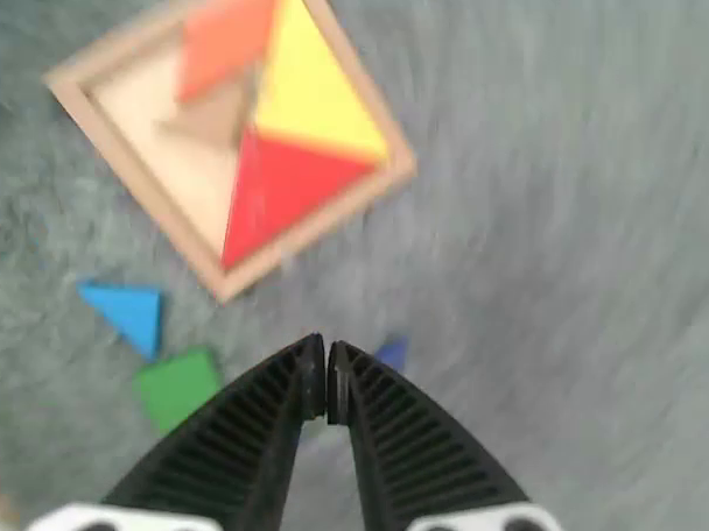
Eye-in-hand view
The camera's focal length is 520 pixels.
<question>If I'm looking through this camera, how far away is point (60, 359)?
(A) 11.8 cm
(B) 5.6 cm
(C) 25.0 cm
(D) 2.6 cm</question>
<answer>(C) 25.0 cm</answer>
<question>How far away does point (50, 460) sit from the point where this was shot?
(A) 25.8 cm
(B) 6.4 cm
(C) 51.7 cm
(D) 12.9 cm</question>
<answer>(A) 25.8 cm</answer>
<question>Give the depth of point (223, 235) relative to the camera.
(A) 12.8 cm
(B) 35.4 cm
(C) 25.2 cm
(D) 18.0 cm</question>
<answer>(C) 25.2 cm</answer>
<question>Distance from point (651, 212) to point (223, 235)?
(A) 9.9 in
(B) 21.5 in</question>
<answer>(A) 9.9 in</answer>
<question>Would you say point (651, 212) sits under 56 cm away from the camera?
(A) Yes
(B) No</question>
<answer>(A) Yes</answer>
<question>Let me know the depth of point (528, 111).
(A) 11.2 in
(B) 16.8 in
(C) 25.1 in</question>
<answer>(A) 11.2 in</answer>
